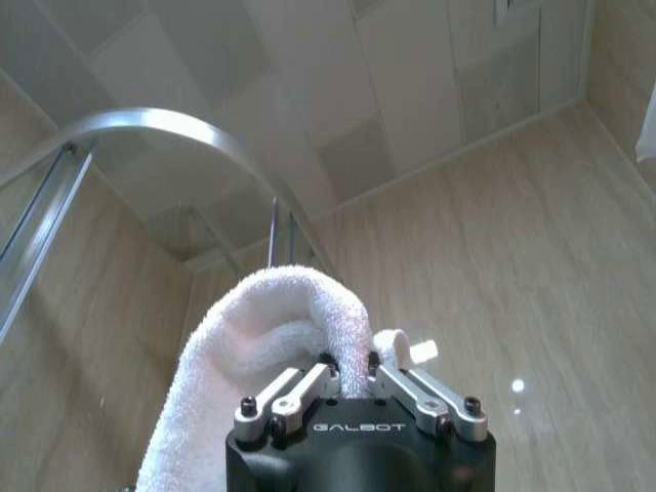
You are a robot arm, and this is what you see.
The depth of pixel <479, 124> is 1362 mm.
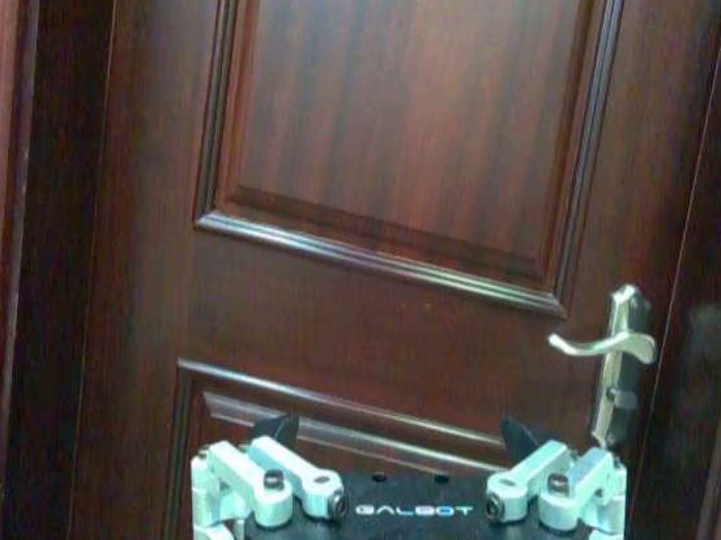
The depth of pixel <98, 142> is 499 mm.
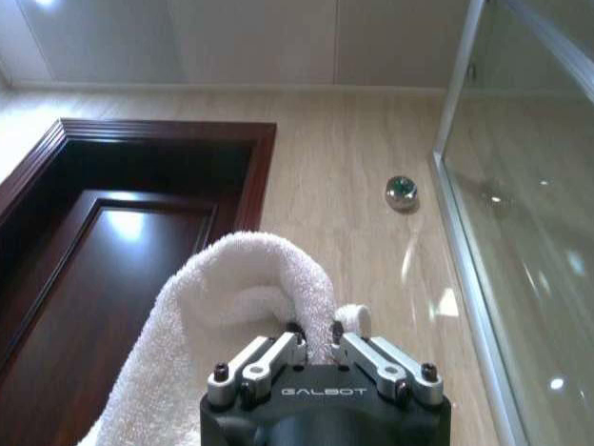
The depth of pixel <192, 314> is 207 mm.
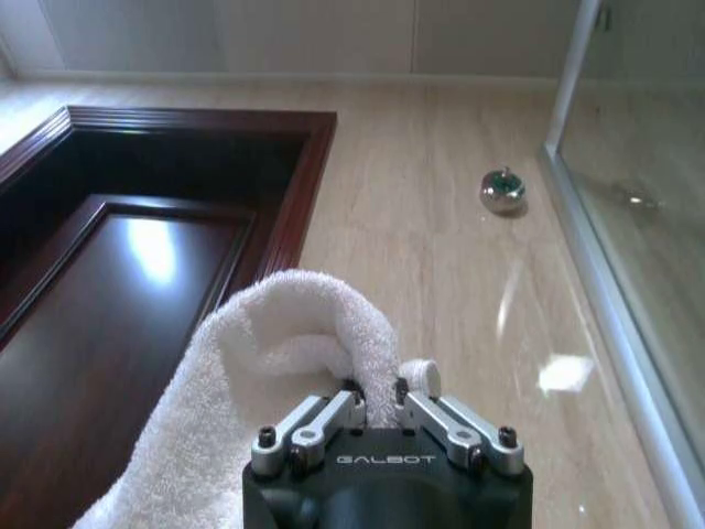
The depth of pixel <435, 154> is 910 mm.
